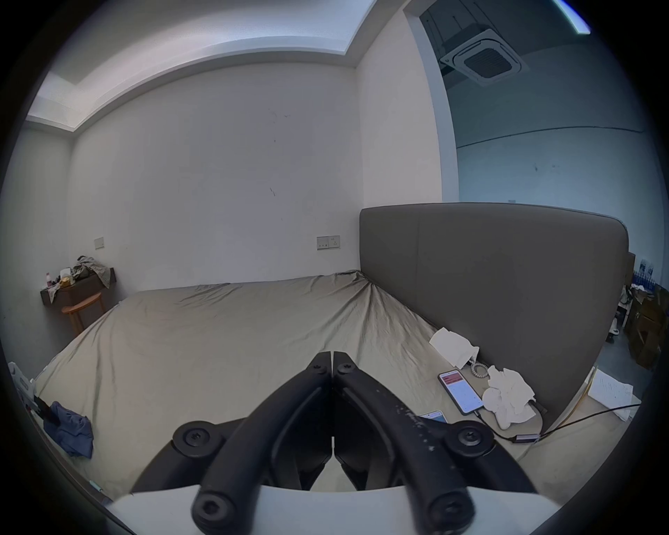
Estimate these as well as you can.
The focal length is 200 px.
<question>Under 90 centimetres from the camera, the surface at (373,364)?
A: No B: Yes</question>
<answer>B: Yes</answer>
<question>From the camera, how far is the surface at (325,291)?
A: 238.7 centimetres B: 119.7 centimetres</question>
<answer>B: 119.7 centimetres</answer>
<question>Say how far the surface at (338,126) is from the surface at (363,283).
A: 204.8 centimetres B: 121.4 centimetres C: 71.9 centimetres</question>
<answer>B: 121.4 centimetres</answer>
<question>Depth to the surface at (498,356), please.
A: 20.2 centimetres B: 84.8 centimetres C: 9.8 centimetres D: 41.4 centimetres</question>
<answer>D: 41.4 centimetres</answer>
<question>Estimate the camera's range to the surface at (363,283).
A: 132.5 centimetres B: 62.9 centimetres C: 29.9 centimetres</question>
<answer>A: 132.5 centimetres</answer>
